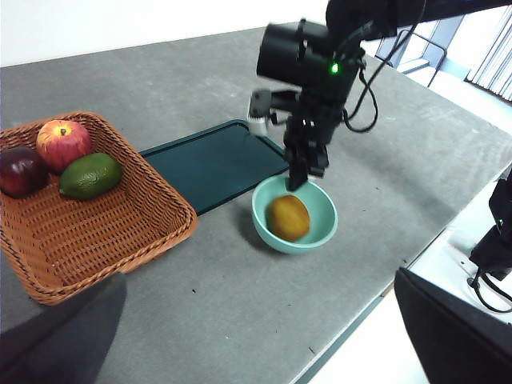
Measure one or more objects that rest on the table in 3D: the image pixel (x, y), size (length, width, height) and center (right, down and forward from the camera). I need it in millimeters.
- mint green bowl: [322, 210], [121, 116, 61], [50, 46, 521] mm

